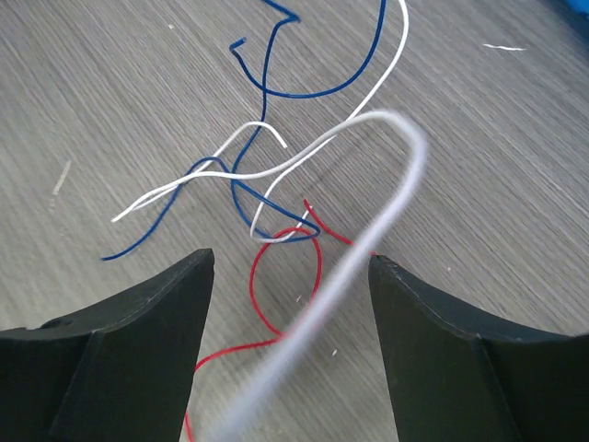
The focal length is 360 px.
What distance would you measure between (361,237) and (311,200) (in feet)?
0.119

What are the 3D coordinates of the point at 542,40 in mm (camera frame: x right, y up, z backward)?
(156, 113, -225)

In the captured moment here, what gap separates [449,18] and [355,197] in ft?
0.449

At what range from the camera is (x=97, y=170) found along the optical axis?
0.228 metres

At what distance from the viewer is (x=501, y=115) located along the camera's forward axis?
217 mm

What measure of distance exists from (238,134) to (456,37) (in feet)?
0.505

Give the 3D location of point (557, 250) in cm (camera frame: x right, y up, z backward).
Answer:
(14.5, -1.6, -19.8)

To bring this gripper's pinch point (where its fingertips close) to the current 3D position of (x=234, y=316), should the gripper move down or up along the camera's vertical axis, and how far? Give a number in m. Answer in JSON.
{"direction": "down", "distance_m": 0.036}

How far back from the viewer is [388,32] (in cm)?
23.4

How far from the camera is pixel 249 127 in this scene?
227 mm

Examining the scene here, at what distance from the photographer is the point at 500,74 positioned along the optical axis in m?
0.222

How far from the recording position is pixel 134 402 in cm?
8.0

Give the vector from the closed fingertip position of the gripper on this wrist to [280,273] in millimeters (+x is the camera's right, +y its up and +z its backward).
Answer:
(-6, -12, -57)

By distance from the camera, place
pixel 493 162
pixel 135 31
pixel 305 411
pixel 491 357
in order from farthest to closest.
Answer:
1. pixel 135 31
2. pixel 493 162
3. pixel 305 411
4. pixel 491 357

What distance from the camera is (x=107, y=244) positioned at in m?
0.217

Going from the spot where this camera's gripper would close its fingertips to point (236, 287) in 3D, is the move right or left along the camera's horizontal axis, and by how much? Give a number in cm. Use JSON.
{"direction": "left", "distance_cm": 3.1}

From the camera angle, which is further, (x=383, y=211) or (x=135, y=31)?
(x=135, y=31)

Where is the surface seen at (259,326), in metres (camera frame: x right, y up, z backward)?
(-0.021, -0.059, -0.201)

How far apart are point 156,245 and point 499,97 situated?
22.7 cm

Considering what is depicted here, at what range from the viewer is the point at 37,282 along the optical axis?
0.215 metres

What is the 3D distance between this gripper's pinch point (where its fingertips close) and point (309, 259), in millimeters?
58

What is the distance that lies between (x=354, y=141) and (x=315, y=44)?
0.073 metres

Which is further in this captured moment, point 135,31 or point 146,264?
point 135,31

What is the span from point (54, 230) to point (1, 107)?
0.331ft

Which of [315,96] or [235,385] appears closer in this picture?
[235,385]

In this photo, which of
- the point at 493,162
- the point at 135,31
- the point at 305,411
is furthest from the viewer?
the point at 135,31

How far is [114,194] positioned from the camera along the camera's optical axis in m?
0.224
